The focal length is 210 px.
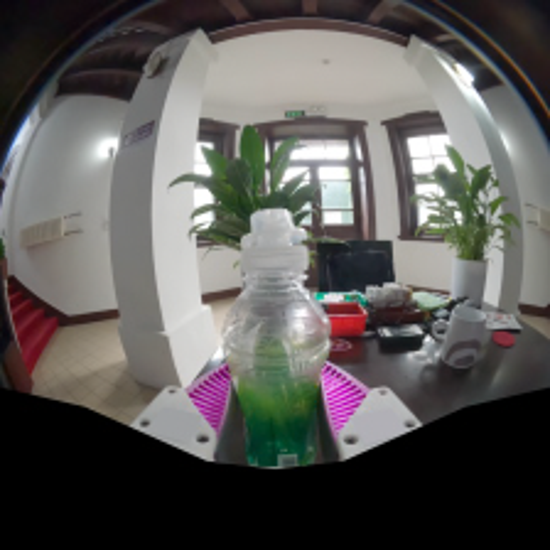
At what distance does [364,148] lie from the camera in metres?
2.906

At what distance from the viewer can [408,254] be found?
3.060m

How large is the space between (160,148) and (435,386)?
1.343 m

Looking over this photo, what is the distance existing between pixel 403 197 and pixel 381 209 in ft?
1.552

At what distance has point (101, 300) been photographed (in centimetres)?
222.2

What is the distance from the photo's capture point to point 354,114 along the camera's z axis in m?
2.791

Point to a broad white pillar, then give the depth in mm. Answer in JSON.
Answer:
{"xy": [173, 209], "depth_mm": 1032}

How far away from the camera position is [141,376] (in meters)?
1.049

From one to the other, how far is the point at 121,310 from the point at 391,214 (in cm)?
369.5

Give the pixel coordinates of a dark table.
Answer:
(467,369)

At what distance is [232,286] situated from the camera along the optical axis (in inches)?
147.70

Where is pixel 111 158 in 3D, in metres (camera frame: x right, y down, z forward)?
(-2.375, -1.666, 2.001)

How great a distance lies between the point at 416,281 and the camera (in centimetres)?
300.4

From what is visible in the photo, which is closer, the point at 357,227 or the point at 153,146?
the point at 153,146

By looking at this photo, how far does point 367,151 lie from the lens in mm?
2908

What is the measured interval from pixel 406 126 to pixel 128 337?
4544 mm

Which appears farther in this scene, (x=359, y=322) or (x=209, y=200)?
(x=209, y=200)

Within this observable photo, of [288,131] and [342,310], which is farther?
[288,131]

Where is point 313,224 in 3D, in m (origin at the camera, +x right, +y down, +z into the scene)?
(0.627, -0.841, 3.572)
